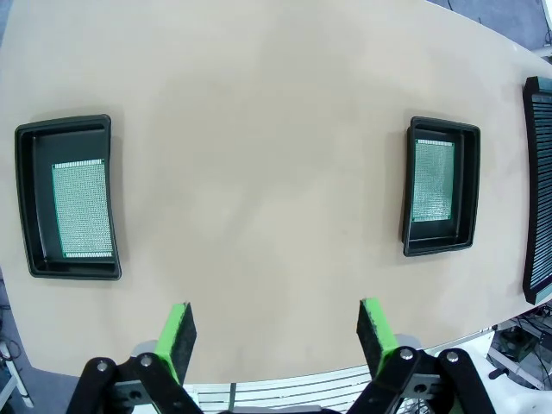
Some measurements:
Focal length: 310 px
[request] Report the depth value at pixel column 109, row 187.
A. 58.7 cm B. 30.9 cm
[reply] B
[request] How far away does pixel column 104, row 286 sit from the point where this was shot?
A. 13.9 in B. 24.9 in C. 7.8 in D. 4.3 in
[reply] A
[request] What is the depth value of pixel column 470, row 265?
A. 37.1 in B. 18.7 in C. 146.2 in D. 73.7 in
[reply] B
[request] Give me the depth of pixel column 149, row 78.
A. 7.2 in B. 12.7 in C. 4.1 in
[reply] B
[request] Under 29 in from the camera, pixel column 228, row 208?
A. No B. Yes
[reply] B
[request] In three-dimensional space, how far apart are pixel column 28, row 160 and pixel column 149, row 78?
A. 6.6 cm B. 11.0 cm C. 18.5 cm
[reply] C
